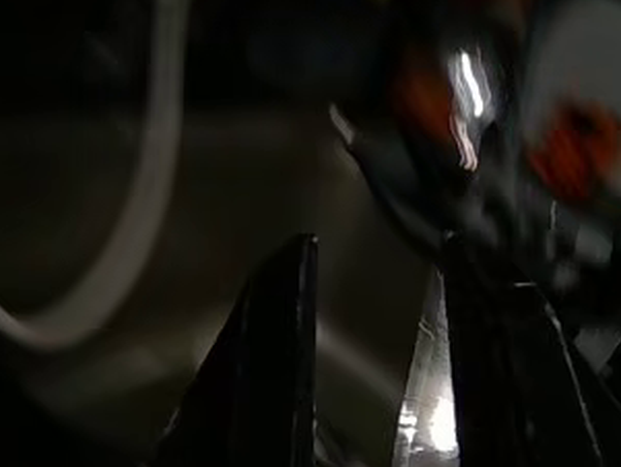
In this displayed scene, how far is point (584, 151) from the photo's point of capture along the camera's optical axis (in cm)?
81.2

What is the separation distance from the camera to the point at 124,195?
0.566 meters

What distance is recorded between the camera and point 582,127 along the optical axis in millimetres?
819

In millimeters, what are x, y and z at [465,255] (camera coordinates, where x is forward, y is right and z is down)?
(94, 17, 2)

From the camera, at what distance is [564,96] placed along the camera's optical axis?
0.824 metres

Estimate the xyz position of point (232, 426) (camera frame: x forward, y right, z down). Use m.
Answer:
(0.077, -0.007, 0.017)

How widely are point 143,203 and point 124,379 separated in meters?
0.142

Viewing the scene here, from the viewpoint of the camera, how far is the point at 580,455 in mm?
73

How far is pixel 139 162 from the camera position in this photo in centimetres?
56.5

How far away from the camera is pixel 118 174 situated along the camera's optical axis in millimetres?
554

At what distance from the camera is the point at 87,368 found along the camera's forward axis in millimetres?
610

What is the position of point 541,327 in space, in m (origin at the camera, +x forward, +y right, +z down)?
(0.085, 0.023, 0.009)

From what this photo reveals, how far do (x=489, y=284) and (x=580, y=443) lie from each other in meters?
0.021

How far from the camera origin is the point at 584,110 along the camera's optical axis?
817 mm
